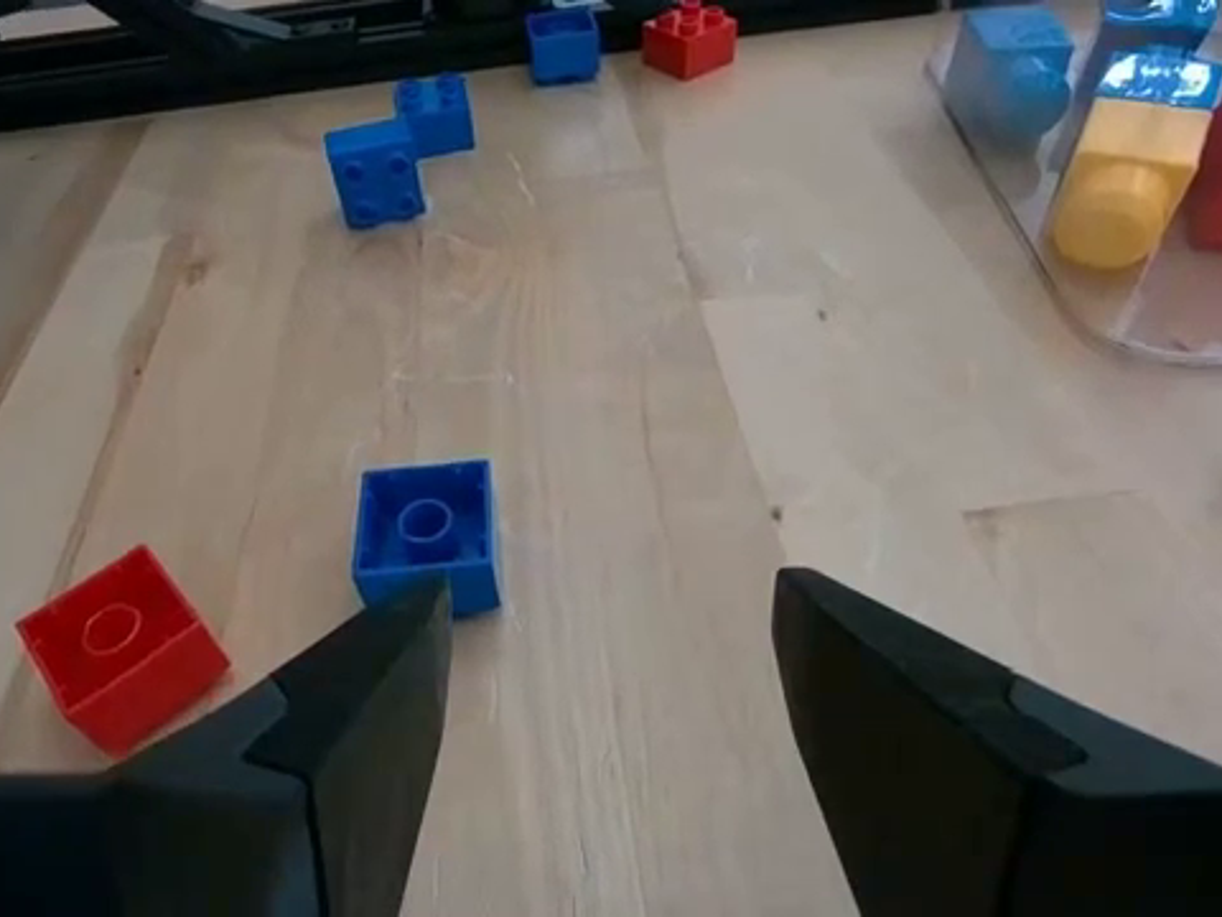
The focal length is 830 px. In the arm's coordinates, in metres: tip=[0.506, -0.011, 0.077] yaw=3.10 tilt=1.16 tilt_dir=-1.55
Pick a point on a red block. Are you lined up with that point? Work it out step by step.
Red block: pixel (123, 650)
Where the gripper would land if it went straight down: (642, 831)
Error right in the image ≈ -0.108 m
Error up in the image ≈ 0.034 m
Image right, in the arm's axes = (cos(yaw), sin(yaw)) = (cos(3.10), sin(3.10)) = (-0.999, 0.042)
Image up, in the arm's axes = (-sin(yaw), cos(yaw)) = (-0.042, -0.999)
Move = error right × image right + error up × image up = -0.108 × (-0.999, 0.042) + 0.034 × (-0.042, -0.999) = (0.106, -0.039) m
Goal = tip + move = (0.506, -0.011) + (0.106, -0.039) = (0.612, -0.050) m
Length of the move = √(0.106² + (-0.039)²) = 0.113 m
Lined up (within 0.02 m)? 0.113 ≥ 0.02, so no
